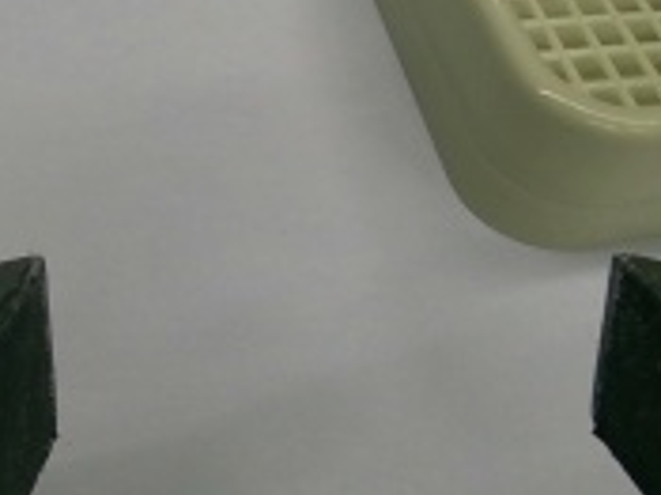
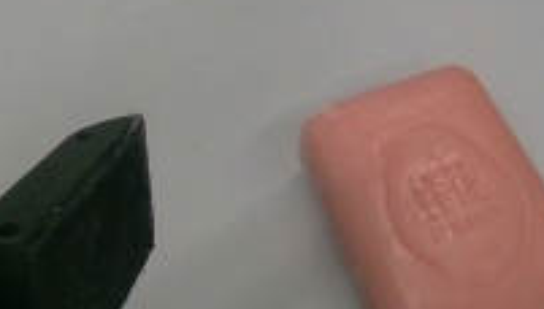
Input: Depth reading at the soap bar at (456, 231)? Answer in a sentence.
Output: I'd estimate 13.5 cm.
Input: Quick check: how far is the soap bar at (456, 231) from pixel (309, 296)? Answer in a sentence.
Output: It's about 4.5 cm.
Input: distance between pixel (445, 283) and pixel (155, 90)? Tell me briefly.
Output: 10.8 cm or so.
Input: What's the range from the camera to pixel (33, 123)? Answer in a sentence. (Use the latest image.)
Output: That's 18.8 cm.
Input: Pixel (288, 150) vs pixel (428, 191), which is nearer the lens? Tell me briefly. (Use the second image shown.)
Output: Pixel (428, 191), by the look of it.
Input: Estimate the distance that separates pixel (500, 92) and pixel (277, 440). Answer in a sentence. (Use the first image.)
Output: The distance is about 7.5 cm.
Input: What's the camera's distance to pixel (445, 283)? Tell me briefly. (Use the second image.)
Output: Looks like 13.1 cm.
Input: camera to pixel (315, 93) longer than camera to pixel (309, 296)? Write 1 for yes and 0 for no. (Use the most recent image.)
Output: 1
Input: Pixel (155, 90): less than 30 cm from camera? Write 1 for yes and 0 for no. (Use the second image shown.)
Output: 1
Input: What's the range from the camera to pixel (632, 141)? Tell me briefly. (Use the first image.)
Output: Approximately 14.9 cm.
